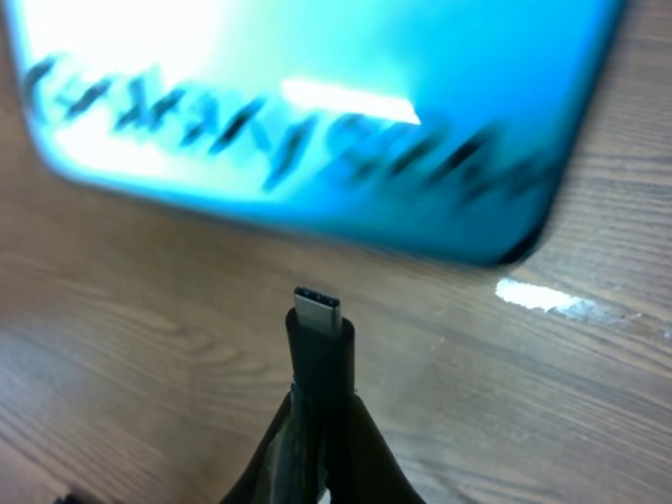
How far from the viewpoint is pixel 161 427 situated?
0.451 metres

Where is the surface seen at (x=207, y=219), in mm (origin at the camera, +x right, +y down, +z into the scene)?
(-132, -34, 468)

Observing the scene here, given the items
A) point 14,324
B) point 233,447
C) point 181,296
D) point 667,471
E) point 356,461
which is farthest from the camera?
point 14,324

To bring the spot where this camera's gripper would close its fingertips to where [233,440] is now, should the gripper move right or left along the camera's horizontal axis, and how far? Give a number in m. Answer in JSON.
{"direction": "left", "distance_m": 0.097}

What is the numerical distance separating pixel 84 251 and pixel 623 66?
0.561m

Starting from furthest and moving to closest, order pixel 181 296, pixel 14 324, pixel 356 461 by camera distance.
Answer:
pixel 14 324 > pixel 181 296 > pixel 356 461

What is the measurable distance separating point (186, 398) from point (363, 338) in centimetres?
18.8

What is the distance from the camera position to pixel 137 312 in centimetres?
47.6

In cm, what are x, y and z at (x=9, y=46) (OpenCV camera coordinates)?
(-42.6, -26.7, 58.5)

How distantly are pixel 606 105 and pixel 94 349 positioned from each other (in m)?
0.547

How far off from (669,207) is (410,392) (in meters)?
0.256

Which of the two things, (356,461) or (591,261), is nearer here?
(356,461)

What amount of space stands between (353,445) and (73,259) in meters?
0.530

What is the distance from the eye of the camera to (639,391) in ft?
1.132

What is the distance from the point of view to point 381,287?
1.345 feet

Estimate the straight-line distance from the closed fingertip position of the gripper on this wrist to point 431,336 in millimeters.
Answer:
311

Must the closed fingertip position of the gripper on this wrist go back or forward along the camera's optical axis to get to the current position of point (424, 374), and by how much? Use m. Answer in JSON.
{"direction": "forward", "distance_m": 0.295}

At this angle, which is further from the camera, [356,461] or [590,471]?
[590,471]

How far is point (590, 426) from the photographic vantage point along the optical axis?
0.351 m

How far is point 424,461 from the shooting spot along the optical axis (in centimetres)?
38.1

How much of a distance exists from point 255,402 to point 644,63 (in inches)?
17.75

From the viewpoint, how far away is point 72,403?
48.4cm

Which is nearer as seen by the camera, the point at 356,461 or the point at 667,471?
the point at 356,461

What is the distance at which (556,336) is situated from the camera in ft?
1.200

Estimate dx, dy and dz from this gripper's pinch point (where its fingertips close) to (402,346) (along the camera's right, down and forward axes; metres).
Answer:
(0.058, 0.048, 0.303)

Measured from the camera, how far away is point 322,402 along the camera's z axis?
8.6cm

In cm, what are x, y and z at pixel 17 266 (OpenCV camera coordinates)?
(-37.5, 1.7, 53.1)
